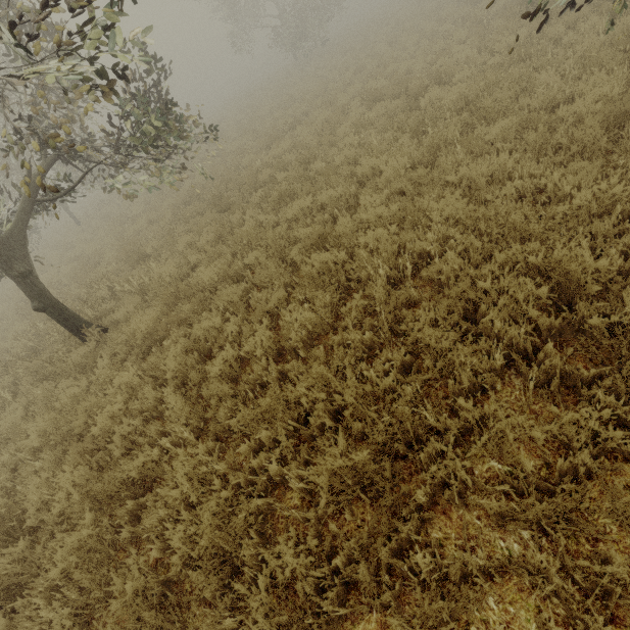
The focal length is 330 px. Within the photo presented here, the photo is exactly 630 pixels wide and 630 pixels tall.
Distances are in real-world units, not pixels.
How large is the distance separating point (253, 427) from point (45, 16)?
15.0ft

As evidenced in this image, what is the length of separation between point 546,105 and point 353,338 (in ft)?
18.7

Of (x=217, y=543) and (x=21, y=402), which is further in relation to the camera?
(x=21, y=402)

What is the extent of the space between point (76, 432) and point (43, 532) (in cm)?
131

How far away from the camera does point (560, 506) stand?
2.20m

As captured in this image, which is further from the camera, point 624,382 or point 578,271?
point 578,271

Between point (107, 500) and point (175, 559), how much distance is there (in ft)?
4.86

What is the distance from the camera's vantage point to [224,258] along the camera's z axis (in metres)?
7.24

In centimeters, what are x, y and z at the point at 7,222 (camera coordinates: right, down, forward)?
(-771, -232, 815)

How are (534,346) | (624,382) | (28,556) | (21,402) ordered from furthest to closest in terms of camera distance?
(21,402), (28,556), (534,346), (624,382)

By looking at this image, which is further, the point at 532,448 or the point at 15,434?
the point at 15,434

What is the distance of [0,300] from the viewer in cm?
1500

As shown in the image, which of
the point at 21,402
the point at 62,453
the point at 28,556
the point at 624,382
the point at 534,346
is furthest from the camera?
the point at 21,402

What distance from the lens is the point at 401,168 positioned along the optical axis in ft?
19.9

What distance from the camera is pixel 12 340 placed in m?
8.88

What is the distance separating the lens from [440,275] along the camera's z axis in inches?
165

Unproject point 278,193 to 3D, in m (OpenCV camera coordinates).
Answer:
(-0.90, -2.97, 8.02)

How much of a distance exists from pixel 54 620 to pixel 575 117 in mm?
8794

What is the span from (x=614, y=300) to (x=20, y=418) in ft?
30.5

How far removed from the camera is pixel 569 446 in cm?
258

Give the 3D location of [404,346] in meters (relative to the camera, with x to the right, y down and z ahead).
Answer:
(1.01, 0.36, 3.70)

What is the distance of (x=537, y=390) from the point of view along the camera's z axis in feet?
9.73

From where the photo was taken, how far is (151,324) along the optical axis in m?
6.36
